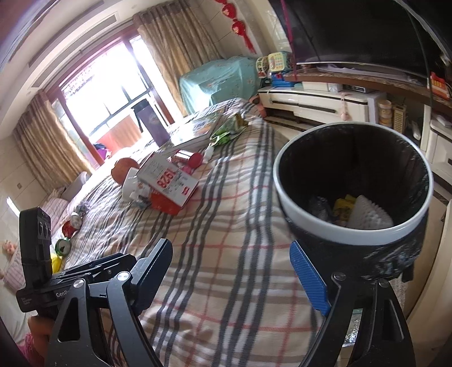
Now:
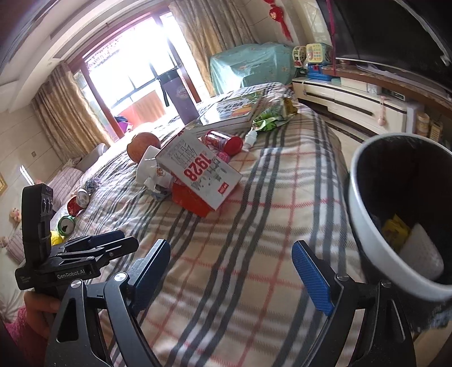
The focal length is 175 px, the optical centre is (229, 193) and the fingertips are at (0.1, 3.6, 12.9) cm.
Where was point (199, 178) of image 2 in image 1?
[168, 186]
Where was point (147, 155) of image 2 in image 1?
[130, 174]
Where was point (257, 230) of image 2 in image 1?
[211, 216]
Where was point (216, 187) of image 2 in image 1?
[181, 191]
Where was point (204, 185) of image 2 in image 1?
[172, 190]
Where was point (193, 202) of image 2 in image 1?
[168, 205]
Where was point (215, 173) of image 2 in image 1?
[179, 181]
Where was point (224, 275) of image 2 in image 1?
[189, 249]
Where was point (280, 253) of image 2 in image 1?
[227, 228]
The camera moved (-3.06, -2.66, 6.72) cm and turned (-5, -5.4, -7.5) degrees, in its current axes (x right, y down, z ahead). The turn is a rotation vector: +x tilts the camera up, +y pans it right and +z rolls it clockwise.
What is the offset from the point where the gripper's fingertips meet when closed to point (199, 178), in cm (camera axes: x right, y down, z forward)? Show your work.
Same point in image 1: (168, 186)
Lens distortion: too large to triangulate
Depth ≈ 17.7 cm
Right of the camera = (x - centre x) · depth / focal length = (199 - 229) · 17.7 / 175 = -3.0 cm
Down from the camera = (y - centre y) · depth / focal length = (178 - 193) · 17.7 / 175 = -1.5 cm
From the fingertips = (right, down, depth) - fingertips = (-3.0, -1.5, 17.7) - (0.1, 3.6, 12.9) = (-3.1, -5.1, 4.8) cm
Is that point where the fingertips would close? no
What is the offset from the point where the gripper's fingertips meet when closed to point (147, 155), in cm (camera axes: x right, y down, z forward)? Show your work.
Same point in image 1: (130, 174)
Lens distortion: too large to triangulate
Depth ≈ 25.4 cm
Right of the camera ≈ -13.2 cm
Down from the camera ≈ -6.2 cm
From the fingertips = (right, down, depth) - fingertips = (-13.2, -6.2, 25.4) - (0.1, 3.6, 12.9) = (-13.3, -9.8, 12.5) cm
Is that point where the fingertips would close? no
